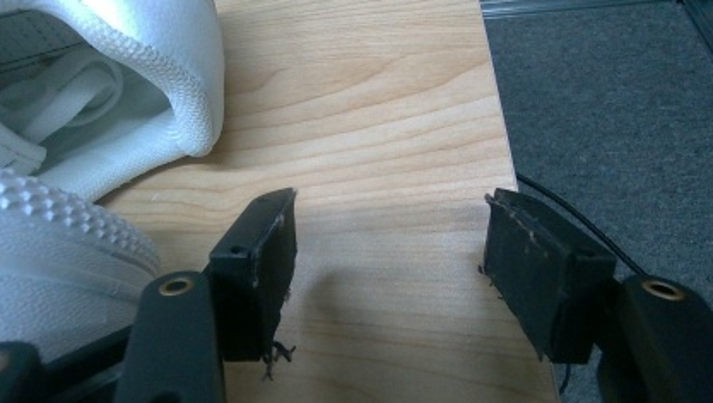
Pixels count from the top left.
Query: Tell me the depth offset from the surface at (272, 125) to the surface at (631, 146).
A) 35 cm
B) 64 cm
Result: B
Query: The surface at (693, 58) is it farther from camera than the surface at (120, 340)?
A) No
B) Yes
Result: B
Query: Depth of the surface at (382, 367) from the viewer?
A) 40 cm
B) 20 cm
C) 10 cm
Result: C
